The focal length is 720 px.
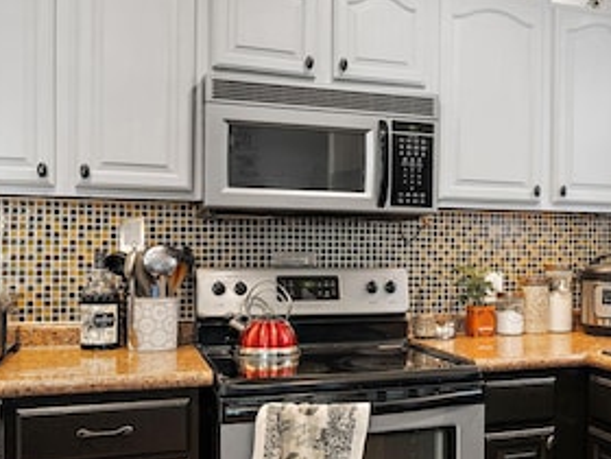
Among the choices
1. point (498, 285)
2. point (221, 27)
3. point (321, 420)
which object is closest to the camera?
point (321, 420)

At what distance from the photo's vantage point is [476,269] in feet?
9.54

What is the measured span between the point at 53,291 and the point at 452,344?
4.62 ft

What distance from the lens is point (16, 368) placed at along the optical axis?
6.86 feet

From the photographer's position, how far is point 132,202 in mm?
2608

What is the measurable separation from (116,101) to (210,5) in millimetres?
429

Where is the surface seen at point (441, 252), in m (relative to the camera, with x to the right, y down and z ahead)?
(0.56, 0.10, 2.90)

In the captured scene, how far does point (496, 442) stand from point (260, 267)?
1.03m

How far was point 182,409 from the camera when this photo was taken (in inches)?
77.3

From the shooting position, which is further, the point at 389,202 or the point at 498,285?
the point at 498,285

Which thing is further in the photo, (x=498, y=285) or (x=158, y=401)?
(x=498, y=285)

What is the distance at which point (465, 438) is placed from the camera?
6.72 feet

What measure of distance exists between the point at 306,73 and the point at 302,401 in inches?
43.4

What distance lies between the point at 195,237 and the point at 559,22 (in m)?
1.59

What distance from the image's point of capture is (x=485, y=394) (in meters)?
2.14

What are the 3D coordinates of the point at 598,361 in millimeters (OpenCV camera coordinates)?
(930, 419, 2191)

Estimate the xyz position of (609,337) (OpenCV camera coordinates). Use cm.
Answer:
(119, 42, 271)

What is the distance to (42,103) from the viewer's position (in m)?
2.30

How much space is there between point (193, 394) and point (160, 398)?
84mm

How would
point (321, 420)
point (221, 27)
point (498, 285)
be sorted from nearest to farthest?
point (321, 420)
point (221, 27)
point (498, 285)

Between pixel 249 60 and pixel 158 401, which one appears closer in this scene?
pixel 158 401

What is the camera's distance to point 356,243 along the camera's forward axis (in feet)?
9.16

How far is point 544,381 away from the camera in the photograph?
2.21 meters
